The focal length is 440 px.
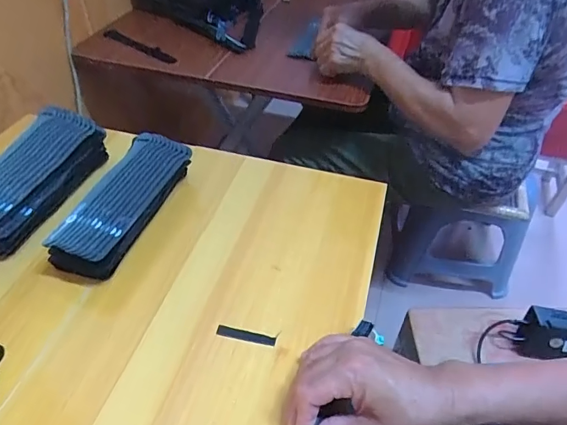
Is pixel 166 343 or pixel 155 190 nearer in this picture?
pixel 166 343

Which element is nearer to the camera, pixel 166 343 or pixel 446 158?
pixel 166 343

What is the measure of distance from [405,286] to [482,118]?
0.586 metres

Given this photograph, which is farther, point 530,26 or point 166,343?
point 530,26

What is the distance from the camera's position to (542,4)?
21.84 inches

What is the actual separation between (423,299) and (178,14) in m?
0.898

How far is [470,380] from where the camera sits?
0.349 m

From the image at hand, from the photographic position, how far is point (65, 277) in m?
0.498

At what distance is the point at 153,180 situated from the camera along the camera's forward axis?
0.537 metres

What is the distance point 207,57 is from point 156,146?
36.0cm

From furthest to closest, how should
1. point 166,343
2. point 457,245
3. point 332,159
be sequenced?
point 457,245 > point 332,159 > point 166,343

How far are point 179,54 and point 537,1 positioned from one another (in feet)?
2.018

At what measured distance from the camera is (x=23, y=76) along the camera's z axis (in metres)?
0.734

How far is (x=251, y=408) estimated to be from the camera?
0.397 meters

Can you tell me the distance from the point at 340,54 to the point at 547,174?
3.177ft

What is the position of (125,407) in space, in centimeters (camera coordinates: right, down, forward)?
(-14.2, 17.5, 39.6)

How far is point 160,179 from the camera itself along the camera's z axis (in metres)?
0.544

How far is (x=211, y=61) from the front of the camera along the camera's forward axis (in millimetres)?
865

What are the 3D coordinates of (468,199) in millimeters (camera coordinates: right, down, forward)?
(344, -25, 798)

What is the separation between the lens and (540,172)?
132.7 centimetres

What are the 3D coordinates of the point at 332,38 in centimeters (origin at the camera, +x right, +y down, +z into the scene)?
(8.1, -28.8, 72.0)

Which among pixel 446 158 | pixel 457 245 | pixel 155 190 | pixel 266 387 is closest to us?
pixel 266 387

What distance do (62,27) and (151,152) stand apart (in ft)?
1.347
